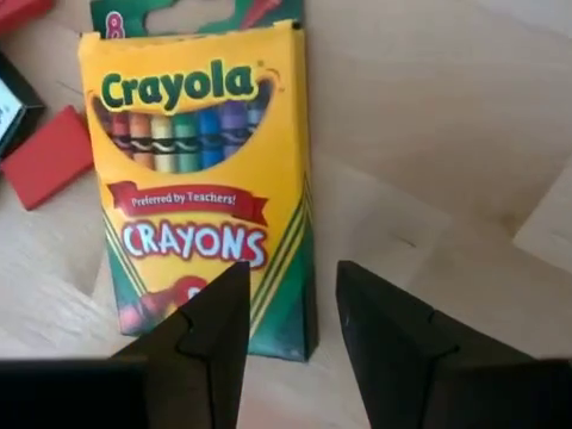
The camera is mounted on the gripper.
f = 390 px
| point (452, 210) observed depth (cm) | 10.8 |
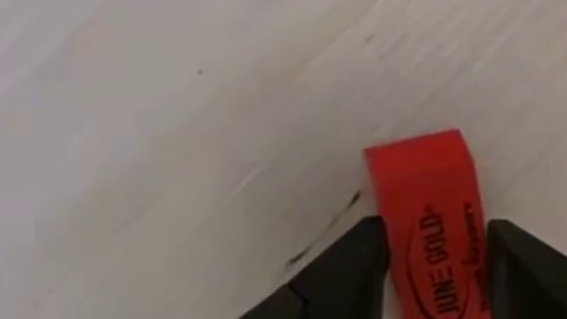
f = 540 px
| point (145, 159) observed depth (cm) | 10.5 |
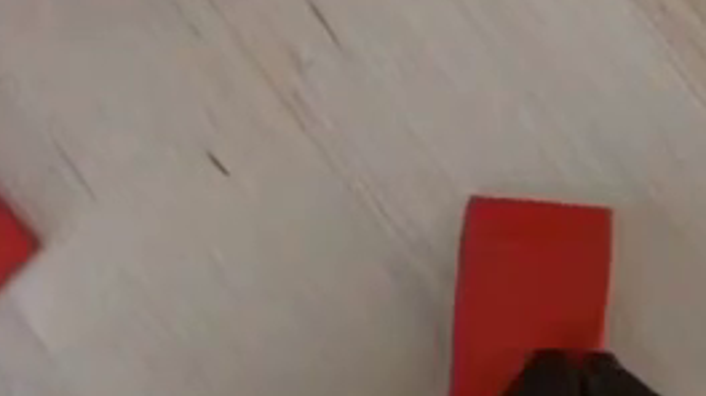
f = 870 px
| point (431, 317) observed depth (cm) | 11.5 |
